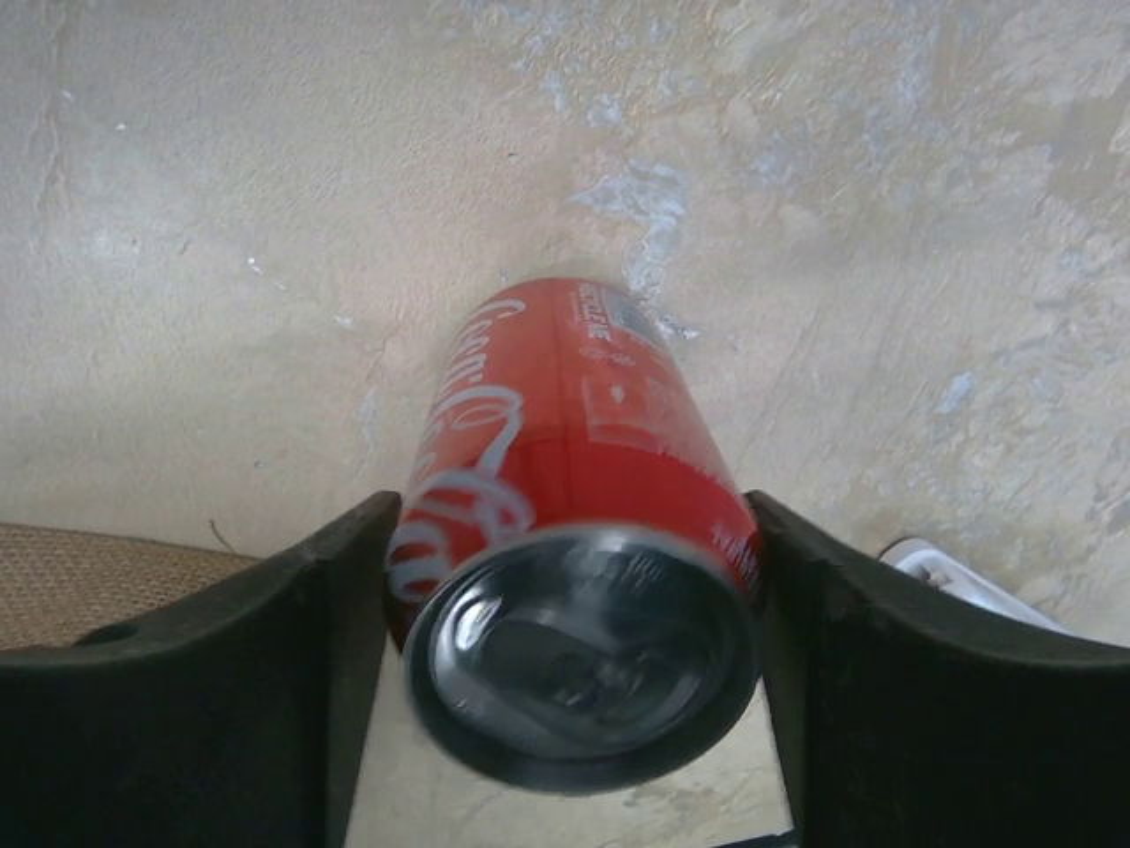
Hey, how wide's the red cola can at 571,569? I'd put it at 2.4 inches.
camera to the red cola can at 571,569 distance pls I'd estimate 3.9 inches.
